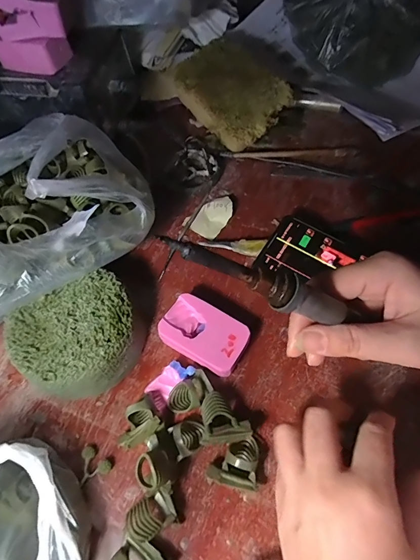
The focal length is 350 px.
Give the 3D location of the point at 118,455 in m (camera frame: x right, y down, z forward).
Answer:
(-0.069, 0.133, 0.265)

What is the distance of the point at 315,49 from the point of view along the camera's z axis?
442mm

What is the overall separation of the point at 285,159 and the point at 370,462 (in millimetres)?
322

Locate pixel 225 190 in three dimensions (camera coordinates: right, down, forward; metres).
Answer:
(0.017, -0.101, 0.394)

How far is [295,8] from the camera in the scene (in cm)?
44.0

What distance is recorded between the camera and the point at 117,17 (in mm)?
390

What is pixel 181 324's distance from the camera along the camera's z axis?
297 mm

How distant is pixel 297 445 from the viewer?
224mm

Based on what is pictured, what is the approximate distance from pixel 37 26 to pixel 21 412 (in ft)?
1.173

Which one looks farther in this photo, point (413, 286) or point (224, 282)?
point (224, 282)

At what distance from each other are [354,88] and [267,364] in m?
0.387

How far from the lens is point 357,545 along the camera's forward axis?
174mm

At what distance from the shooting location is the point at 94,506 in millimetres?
253

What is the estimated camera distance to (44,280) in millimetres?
277

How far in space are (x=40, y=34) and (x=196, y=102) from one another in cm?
16.8

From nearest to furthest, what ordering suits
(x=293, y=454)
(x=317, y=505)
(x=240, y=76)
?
(x=317, y=505) → (x=293, y=454) → (x=240, y=76)

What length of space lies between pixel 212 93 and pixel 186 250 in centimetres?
32.0

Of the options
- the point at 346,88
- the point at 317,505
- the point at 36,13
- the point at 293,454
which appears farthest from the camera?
the point at 346,88

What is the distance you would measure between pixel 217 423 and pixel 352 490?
0.328 feet

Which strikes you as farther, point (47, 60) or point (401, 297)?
point (47, 60)

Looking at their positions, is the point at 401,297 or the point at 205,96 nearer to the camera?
the point at 401,297

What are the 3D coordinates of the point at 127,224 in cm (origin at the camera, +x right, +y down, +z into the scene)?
(-7.1, -4.8, 30.1)

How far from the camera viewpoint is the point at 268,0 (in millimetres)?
518
